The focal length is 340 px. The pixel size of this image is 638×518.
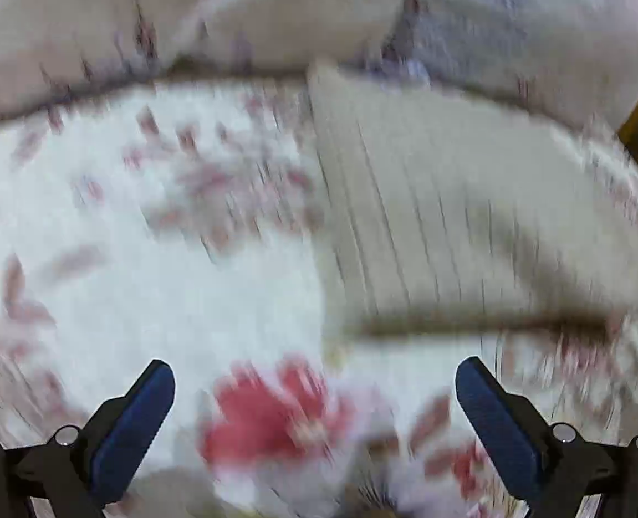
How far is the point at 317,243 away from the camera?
20.4cm

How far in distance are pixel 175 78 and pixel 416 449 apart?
351 millimetres

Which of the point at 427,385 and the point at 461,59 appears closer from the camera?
the point at 427,385

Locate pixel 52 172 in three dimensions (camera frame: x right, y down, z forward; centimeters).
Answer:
(-20.4, -6.9, 19.7)

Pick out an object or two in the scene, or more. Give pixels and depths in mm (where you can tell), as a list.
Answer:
- beige cable-knit garment [457, 218]
- floral bedspread [124, 267]: 174 mm

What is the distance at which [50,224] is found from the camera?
0.175 metres

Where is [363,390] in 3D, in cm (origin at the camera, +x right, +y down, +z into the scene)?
(2.3, 6.6, 16.1)

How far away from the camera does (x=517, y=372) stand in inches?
7.03

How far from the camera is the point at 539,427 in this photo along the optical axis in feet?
0.216

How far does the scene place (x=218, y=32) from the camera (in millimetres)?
232

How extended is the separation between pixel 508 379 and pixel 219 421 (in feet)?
0.540

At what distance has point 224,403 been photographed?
146 mm

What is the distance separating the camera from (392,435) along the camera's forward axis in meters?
0.150

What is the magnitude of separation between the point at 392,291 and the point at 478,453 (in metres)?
0.104

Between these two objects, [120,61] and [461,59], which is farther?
[461,59]

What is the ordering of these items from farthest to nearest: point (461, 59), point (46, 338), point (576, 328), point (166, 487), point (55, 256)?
point (461, 59) > point (576, 328) > point (55, 256) > point (46, 338) > point (166, 487)

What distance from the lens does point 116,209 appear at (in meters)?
0.193

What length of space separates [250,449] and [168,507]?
0.164 feet
